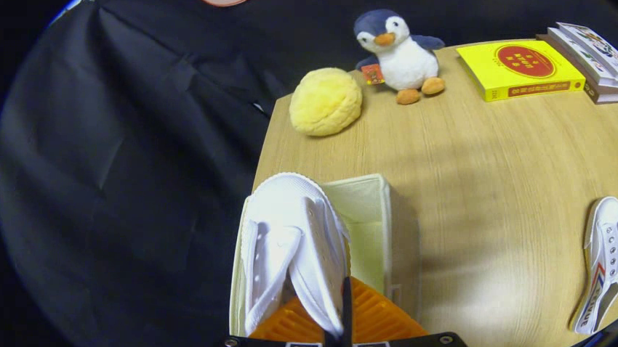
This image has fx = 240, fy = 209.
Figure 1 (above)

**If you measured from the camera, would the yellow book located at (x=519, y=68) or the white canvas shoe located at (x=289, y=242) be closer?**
white canvas shoe

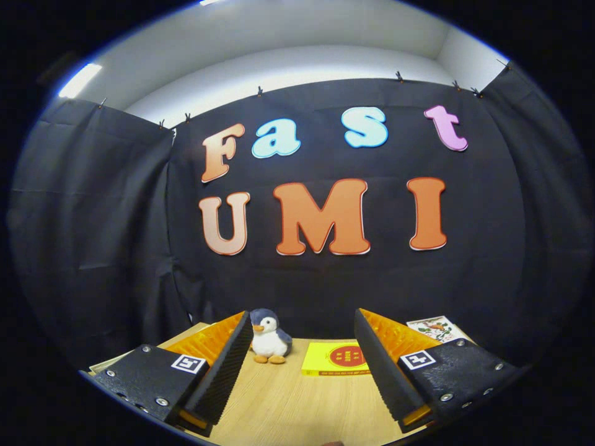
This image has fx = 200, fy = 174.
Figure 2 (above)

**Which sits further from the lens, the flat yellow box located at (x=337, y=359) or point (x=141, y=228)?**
point (x=141, y=228)

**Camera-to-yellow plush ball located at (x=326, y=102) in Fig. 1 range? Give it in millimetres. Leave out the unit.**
440

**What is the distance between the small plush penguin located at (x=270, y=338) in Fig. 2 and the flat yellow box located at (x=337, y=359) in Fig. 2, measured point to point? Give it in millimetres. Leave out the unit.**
219

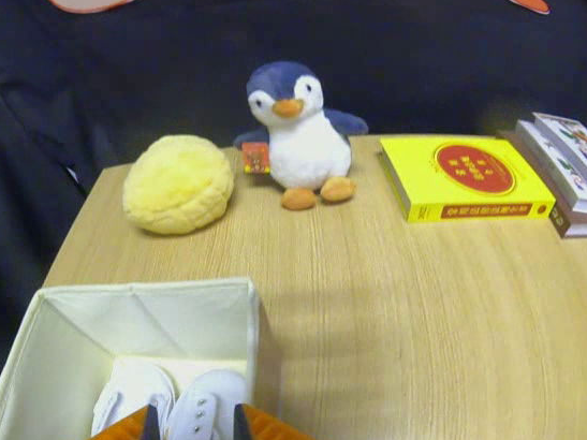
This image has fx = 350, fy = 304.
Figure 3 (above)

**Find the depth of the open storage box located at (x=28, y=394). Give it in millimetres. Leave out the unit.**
187

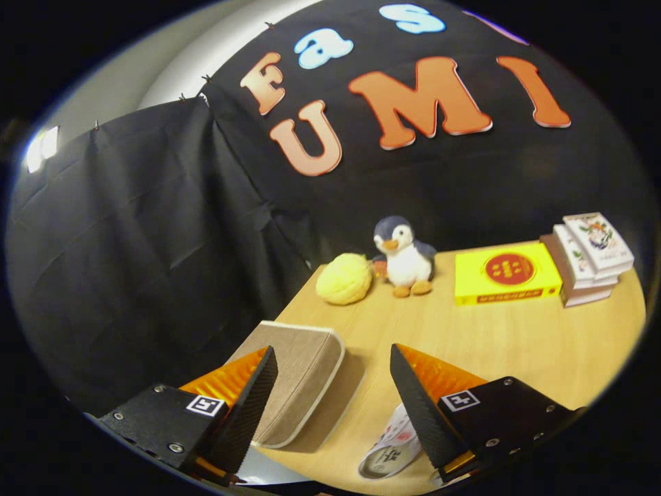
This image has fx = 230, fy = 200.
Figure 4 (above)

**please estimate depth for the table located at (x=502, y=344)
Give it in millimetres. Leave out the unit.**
304

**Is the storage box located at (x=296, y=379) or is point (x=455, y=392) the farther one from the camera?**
storage box located at (x=296, y=379)

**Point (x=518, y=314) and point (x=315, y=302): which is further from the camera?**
point (x=315, y=302)

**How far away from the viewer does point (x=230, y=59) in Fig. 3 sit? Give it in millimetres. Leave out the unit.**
642

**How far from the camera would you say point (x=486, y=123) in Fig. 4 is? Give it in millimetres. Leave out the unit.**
432

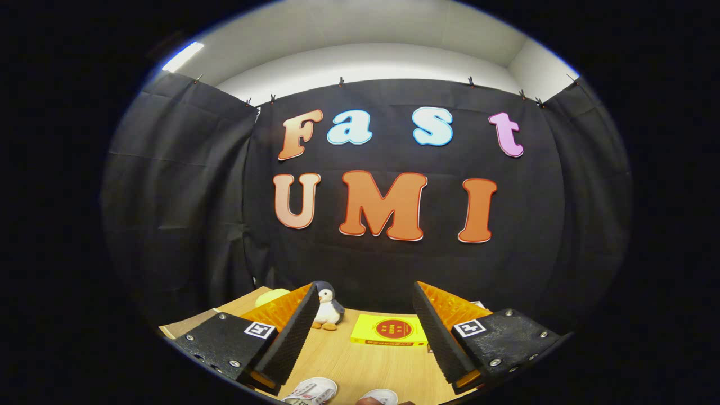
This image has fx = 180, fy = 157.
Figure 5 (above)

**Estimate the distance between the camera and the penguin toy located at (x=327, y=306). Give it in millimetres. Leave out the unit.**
575

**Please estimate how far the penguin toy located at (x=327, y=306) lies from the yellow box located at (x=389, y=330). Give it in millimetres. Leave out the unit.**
243

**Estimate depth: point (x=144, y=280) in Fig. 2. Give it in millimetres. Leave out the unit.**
840

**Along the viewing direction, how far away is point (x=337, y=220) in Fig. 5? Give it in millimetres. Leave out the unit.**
854

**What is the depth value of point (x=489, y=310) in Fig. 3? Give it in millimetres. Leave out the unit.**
370

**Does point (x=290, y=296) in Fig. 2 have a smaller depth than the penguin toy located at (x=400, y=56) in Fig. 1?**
no

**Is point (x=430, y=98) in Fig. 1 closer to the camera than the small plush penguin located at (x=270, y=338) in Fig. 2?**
yes

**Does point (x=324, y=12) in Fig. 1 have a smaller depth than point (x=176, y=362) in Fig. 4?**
yes

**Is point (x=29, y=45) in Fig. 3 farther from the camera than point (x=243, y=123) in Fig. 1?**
no

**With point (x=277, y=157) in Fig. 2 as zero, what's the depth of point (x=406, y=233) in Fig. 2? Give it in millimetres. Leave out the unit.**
-176

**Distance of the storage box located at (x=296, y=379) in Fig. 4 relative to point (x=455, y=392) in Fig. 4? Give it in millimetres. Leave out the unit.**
274

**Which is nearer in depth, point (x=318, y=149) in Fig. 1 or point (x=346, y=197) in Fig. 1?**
point (x=346, y=197) in Fig. 1

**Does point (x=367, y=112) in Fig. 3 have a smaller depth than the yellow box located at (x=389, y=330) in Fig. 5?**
no

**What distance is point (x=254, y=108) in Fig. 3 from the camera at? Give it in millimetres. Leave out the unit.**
456

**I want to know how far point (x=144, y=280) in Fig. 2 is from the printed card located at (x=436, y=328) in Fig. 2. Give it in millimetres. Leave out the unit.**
1339

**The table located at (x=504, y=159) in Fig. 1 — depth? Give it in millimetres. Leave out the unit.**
286

